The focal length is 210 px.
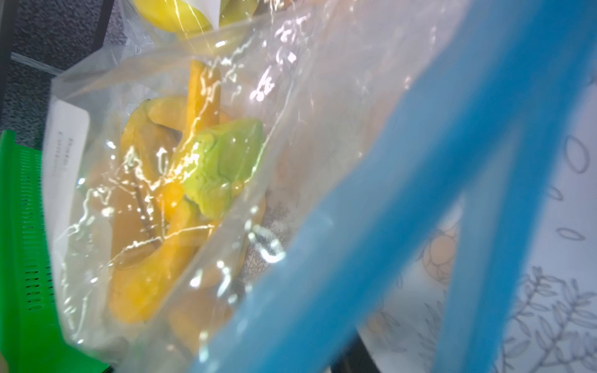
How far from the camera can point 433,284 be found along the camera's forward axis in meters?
0.10

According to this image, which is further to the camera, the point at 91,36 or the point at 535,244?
the point at 91,36

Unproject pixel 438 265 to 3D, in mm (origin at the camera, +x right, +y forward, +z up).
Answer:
(63, 96, -33)

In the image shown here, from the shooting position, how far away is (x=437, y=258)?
0.10 metres

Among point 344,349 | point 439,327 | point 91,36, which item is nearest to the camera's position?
point 344,349

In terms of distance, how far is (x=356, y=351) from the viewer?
64 millimetres

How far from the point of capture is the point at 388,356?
0.335 feet

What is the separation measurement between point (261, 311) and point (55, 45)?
0.51 m

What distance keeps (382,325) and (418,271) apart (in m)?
0.03

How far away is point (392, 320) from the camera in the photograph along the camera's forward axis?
4.02 inches

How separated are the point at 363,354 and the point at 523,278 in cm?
7.0

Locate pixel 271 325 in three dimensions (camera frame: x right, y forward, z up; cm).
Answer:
(-1.1, 7.4, -4.5)

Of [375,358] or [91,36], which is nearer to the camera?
[375,358]

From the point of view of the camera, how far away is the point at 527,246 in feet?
0.27

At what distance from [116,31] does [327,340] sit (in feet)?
1.74

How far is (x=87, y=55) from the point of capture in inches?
14.01

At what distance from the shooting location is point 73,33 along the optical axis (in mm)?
335
